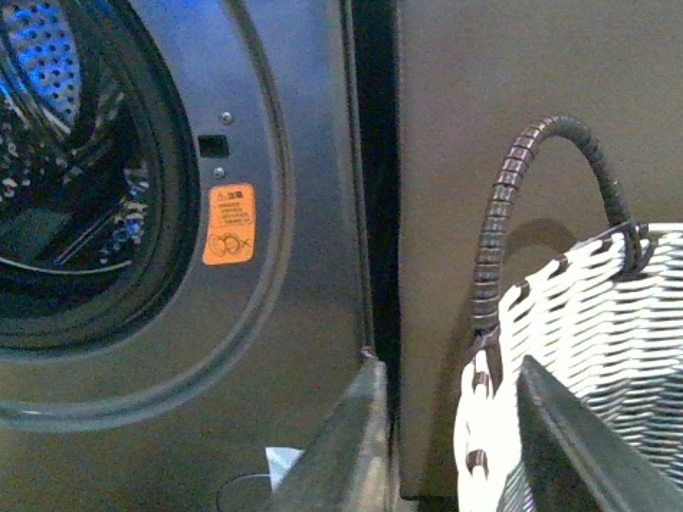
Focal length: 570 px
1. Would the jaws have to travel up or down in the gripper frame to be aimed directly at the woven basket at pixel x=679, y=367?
Down.
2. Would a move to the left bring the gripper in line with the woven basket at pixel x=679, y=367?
No
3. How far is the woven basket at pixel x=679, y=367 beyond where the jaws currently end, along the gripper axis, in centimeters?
Approx. 21.5 cm.
